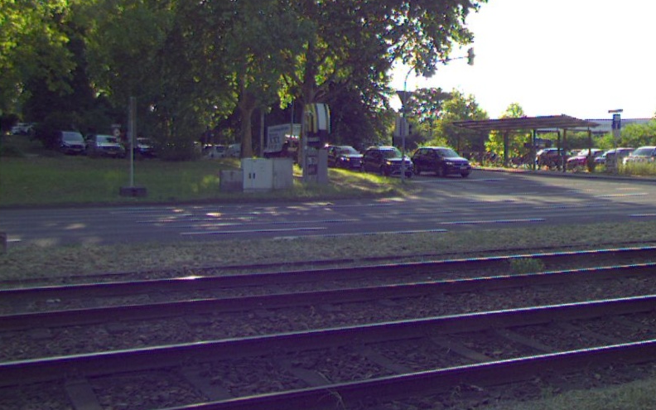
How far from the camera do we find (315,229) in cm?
1543

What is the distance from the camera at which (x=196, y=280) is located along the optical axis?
31.9 ft

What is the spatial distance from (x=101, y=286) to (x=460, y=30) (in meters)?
42.7

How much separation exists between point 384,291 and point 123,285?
9.53 feet

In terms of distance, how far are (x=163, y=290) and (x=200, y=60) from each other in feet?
107

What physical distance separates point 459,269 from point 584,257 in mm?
2345

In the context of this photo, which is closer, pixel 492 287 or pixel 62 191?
pixel 492 287

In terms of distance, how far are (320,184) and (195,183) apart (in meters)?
4.60

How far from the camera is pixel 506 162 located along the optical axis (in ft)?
181

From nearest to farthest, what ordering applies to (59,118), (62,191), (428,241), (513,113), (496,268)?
1. (496,268)
2. (428,241)
3. (62,191)
4. (513,113)
5. (59,118)

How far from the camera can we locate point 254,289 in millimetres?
9398

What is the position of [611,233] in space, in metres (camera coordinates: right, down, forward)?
(4.88, 0.48, 13.78)

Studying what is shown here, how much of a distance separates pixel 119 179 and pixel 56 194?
418 centimetres

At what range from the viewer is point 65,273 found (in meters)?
9.75

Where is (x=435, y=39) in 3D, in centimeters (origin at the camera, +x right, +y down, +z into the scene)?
(585, -863, 4357)

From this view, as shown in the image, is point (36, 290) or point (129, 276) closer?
point (36, 290)

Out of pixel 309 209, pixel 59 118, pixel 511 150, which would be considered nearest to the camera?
pixel 309 209

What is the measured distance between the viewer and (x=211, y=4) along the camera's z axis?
125 ft

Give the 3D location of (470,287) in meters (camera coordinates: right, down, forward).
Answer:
(1.65, 0.91, 9.36)

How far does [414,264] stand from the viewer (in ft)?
35.7

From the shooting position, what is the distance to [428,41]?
143ft

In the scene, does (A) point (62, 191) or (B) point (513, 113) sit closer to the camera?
(A) point (62, 191)

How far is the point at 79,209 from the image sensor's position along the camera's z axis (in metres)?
21.9
